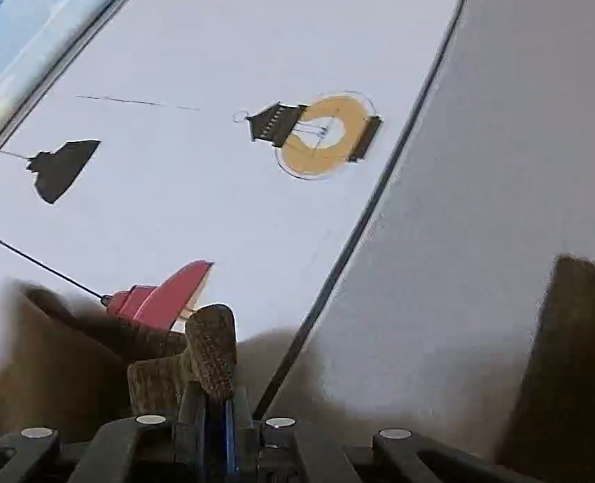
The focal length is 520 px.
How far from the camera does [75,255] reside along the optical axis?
0.291m

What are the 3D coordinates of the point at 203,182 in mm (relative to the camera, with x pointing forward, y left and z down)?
(291, 53, -34)

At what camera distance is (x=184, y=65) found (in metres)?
0.360

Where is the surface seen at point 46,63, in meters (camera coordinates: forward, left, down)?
(0.426, 0.227, -0.171)

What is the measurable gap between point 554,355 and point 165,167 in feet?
0.775

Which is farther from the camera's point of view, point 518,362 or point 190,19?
point 190,19

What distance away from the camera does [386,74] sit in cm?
29.4

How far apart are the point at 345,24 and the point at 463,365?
0.772 feet

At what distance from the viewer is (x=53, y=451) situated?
7.8 centimetres

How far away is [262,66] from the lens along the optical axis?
331mm

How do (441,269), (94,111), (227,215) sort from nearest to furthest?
(441,269) < (227,215) < (94,111)

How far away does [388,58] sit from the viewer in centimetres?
30.1

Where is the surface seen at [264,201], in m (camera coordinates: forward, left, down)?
(0.272, 0.017, -0.021)

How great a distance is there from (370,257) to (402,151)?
0.206 feet

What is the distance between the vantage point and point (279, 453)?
93 millimetres

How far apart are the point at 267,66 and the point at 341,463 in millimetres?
291

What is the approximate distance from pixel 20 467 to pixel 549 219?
22.3 cm

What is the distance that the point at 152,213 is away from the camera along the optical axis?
0.290m

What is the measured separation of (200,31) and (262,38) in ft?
0.199

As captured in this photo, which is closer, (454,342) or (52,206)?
(454,342)

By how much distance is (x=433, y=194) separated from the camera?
24.4cm

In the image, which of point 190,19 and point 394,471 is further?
point 190,19

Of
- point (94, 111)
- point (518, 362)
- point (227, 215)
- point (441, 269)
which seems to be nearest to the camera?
point (518, 362)
